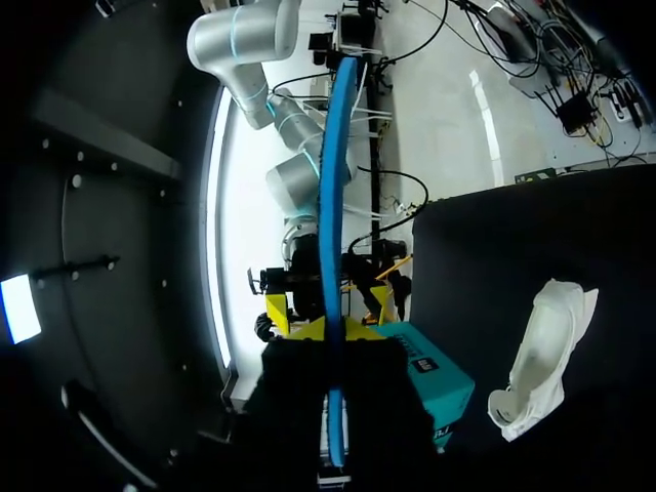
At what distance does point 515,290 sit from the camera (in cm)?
27.1

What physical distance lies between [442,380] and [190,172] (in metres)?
3.392

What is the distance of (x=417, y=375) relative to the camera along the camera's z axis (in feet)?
1.298

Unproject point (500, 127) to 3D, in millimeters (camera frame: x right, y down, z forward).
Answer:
(1021, -691, 871)

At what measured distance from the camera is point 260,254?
3023mm

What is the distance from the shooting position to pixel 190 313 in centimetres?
261.5

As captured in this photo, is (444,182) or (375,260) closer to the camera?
(444,182)

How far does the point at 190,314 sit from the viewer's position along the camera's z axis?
102.97 inches

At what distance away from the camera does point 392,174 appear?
2.716 m

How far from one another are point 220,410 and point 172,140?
4.436 meters

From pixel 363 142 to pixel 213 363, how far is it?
4240 mm

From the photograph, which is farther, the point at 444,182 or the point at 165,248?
the point at 165,248

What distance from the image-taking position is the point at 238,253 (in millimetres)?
2994

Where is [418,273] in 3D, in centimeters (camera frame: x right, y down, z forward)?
(28.2, 10.3, 66.3)

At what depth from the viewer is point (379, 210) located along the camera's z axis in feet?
10.573

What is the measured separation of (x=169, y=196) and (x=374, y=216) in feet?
10.241

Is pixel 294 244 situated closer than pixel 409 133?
Yes

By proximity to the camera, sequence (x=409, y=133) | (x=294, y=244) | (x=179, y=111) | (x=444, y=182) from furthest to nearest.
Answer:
1. (x=179, y=111)
2. (x=409, y=133)
3. (x=444, y=182)
4. (x=294, y=244)

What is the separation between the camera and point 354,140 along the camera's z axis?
3.072m

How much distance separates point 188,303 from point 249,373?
66.40 inches

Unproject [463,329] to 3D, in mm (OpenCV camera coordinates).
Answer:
(307, 206, 407)

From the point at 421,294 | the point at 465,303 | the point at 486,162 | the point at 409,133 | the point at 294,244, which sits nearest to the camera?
the point at 294,244

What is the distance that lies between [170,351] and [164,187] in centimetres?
241.4
